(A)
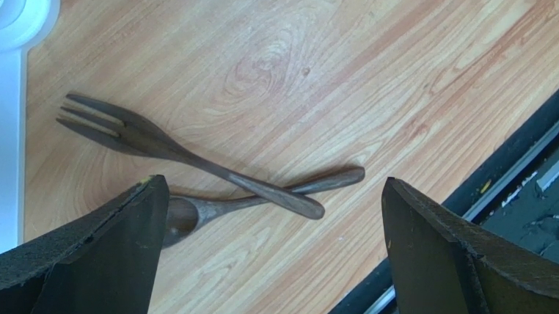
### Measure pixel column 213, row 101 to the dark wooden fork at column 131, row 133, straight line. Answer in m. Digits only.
0.050

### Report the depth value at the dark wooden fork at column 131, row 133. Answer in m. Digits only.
0.265

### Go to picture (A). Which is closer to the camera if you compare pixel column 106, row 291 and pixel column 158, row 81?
pixel column 106, row 291

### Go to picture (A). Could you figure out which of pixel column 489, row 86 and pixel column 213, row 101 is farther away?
pixel column 489, row 86

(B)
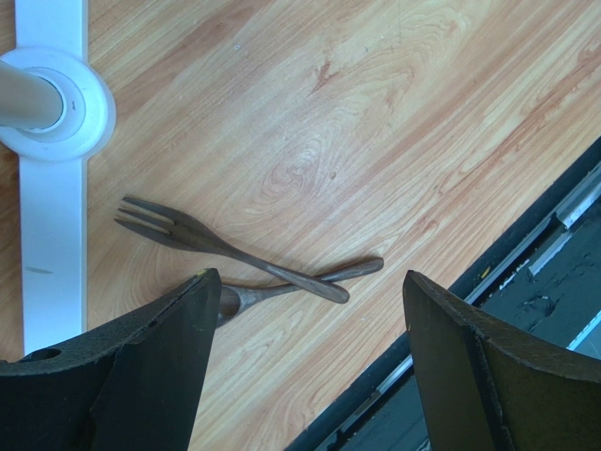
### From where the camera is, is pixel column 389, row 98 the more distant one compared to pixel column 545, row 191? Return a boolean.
false

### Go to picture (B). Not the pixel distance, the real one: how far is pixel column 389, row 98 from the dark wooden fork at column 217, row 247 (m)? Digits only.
0.162

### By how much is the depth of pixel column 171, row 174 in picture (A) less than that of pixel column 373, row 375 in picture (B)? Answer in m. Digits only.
0.075

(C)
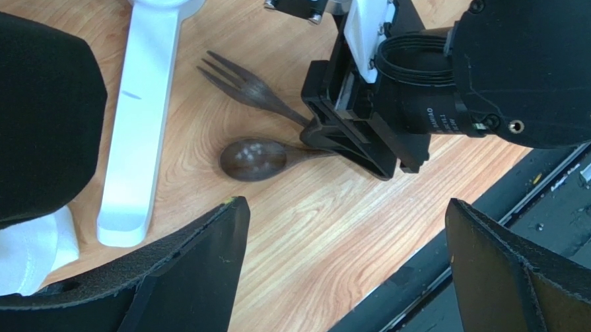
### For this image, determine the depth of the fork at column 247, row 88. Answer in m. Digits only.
0.326

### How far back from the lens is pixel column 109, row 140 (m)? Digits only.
0.316

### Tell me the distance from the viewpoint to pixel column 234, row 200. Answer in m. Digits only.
0.142

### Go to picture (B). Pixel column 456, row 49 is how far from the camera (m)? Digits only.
0.305

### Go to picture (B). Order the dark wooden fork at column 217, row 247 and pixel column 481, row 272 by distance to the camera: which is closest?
dark wooden fork at column 217, row 247

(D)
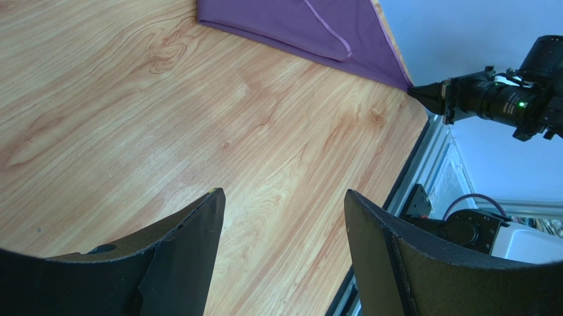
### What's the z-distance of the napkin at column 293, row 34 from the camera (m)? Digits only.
0.362

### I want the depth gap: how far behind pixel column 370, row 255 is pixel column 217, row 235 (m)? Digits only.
0.031

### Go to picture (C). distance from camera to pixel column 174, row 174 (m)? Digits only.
0.323

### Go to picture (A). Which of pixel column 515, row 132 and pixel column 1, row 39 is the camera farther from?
pixel column 515, row 132

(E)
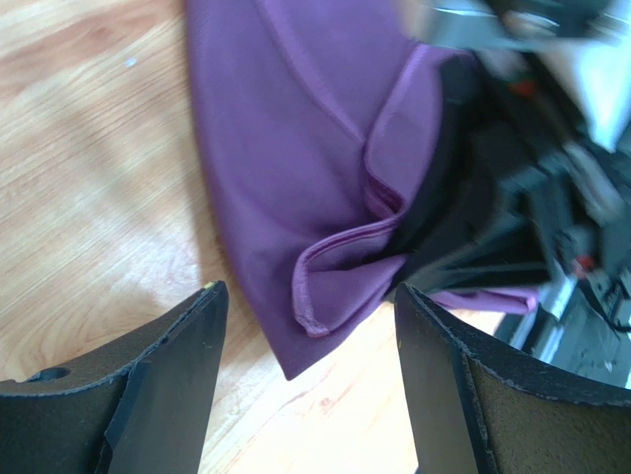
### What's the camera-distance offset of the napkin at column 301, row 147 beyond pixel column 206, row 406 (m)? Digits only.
0.104

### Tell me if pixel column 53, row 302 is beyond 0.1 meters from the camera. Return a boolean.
true

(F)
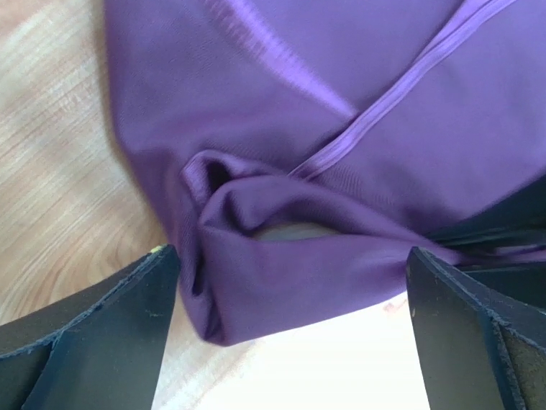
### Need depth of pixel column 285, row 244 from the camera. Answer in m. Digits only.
0.178

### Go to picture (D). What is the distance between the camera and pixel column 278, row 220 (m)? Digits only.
0.340

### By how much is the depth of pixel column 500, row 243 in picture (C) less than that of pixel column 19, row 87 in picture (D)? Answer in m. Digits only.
0.105

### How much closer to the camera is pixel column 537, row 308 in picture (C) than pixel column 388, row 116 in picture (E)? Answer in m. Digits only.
0.184

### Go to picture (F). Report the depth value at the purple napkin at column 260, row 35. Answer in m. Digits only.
0.189

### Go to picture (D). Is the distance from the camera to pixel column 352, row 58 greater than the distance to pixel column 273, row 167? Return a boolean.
true

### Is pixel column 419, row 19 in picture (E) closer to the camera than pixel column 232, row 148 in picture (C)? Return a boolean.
true

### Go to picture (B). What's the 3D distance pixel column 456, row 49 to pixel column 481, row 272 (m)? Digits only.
0.198

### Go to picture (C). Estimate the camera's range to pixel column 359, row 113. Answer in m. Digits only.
0.204

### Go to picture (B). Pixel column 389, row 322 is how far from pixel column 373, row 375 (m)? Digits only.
0.060

